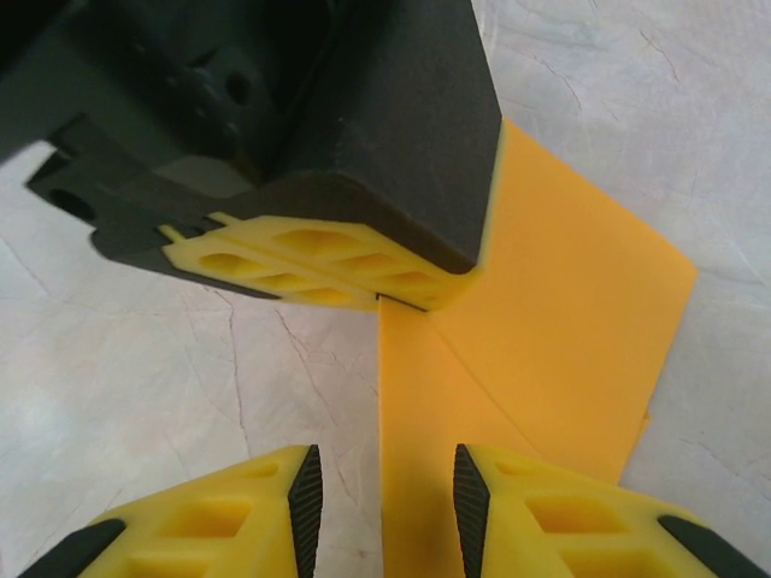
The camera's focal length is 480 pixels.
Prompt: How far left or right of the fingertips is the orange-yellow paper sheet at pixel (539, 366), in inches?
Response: right 1.7 inches

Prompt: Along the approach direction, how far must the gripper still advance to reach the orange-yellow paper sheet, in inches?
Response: 1.7 inches

